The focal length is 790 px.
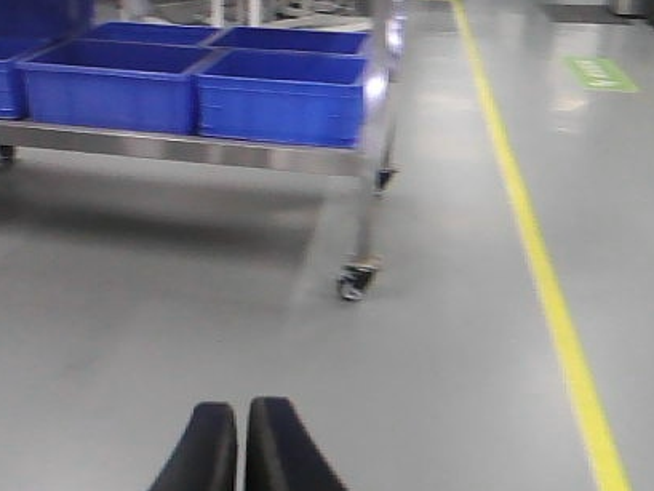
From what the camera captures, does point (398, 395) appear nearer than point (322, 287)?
Yes

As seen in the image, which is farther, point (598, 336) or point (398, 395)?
point (598, 336)

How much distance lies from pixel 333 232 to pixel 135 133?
732mm

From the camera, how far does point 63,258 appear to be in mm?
2170

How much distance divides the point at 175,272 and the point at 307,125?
22.09 inches

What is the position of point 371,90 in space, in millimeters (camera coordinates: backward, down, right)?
(-1894, -366, 103)

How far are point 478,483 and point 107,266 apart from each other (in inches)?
45.81

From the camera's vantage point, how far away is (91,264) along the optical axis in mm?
2152

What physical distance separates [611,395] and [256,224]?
1.134 metres

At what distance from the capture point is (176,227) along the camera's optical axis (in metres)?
2.408

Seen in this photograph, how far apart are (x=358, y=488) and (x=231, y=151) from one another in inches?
34.71

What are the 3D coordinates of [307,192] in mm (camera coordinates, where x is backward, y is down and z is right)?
(-2717, -181, -67)

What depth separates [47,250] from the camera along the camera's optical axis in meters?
2.214

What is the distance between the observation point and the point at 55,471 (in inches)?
56.21

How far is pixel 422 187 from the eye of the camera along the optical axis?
9.247ft

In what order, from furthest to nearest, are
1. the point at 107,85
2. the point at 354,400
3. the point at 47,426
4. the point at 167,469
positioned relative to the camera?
the point at 107,85, the point at 354,400, the point at 47,426, the point at 167,469

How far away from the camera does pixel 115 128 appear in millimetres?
2002

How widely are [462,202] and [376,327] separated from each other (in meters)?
0.889

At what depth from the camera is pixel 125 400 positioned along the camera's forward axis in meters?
1.630

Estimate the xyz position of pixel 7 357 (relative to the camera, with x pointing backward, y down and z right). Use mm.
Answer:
(-1732, 254, -723)

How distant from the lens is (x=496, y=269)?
2.288m

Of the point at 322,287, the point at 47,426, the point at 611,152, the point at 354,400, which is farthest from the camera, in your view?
the point at 611,152

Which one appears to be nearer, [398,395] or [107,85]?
[398,395]
